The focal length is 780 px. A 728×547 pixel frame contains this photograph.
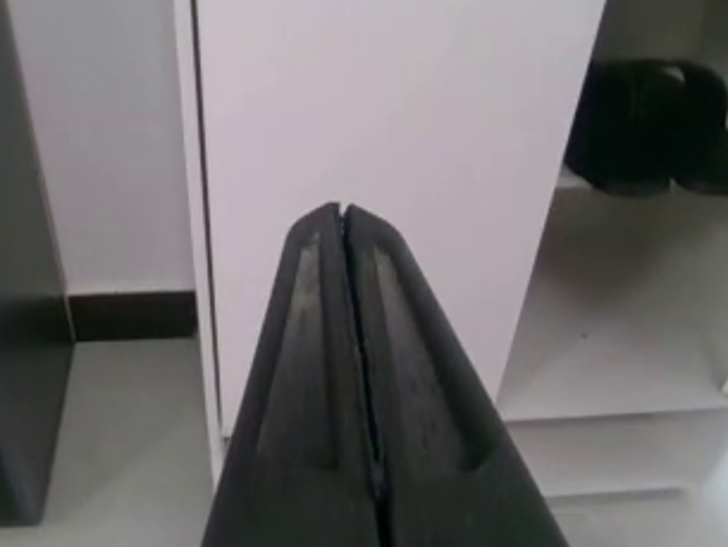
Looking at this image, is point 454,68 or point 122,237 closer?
point 454,68

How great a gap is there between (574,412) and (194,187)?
0.392m

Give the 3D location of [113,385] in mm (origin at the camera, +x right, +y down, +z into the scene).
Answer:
(-263, 117, 801)

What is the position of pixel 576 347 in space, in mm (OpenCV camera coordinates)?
(189, 67, 743)

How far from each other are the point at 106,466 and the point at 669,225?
1.968ft

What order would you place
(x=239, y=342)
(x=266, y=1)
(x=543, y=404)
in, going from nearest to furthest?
(x=266, y=1) → (x=239, y=342) → (x=543, y=404)

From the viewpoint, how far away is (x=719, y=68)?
0.722 m

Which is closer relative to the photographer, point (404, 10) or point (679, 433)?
point (404, 10)

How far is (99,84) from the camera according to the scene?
691mm

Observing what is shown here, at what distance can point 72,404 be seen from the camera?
0.781m

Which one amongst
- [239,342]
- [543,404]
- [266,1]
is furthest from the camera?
[543,404]

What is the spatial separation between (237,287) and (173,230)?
0.303 m

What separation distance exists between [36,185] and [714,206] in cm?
61.3

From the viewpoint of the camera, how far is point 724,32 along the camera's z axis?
2.342 ft

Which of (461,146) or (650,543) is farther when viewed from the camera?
(650,543)

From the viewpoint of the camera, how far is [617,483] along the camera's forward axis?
2.511 feet

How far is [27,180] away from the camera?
26.68 inches

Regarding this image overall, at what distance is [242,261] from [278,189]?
2.36 inches

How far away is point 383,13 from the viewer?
42.4cm

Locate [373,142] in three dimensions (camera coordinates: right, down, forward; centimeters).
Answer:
(0.4, -7.9, 47.5)

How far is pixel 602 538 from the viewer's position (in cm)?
75.0

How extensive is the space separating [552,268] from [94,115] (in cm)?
47.2

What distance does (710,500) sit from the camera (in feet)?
2.597
